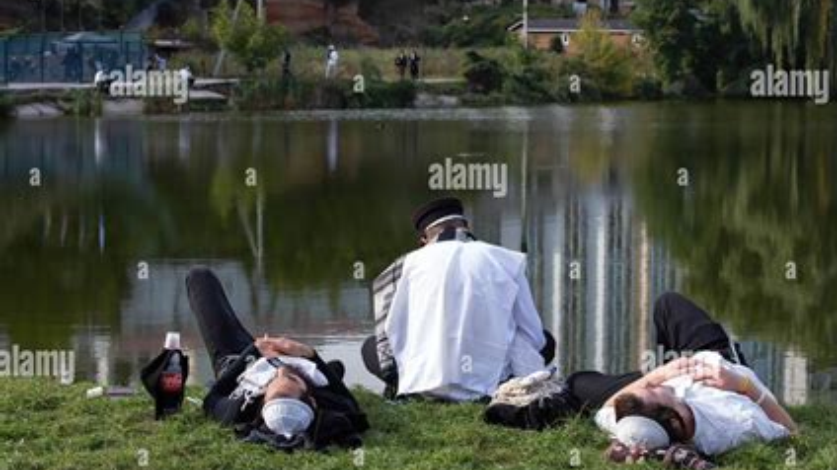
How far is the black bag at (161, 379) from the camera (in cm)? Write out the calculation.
Opposite edges: (164, 348), (164, 417)
Actual size ≈ 31.4 cm
Size in the image = 417 − 348 = 69 px
Focal length ≈ 1670 px
Depth = focal length × actual size / size in the image = 1670 × 31.4 / 69 = 760.0 cm
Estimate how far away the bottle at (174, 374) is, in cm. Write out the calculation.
Opposite edges: (179, 332), (167, 415)
Actual size ≈ 38.4 cm
Size in the image = √((179 − 167)² + (415 − 332)²) = 84 px
Depth = focal length × actual size / size in the image = 1670 × 38.4 / 84 = 763.4 cm
